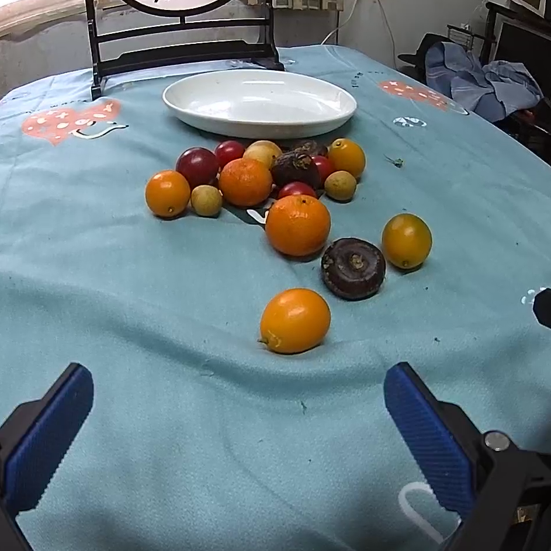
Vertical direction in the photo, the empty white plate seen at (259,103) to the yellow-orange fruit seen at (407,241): down.
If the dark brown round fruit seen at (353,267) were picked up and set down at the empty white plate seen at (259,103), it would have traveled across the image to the left.
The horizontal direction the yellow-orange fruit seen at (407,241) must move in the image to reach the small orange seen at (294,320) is left.
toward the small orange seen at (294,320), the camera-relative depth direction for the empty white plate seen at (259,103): closer
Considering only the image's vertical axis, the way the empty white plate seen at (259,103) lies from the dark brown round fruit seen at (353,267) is up.
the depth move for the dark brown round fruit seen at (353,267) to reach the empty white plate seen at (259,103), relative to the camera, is farther
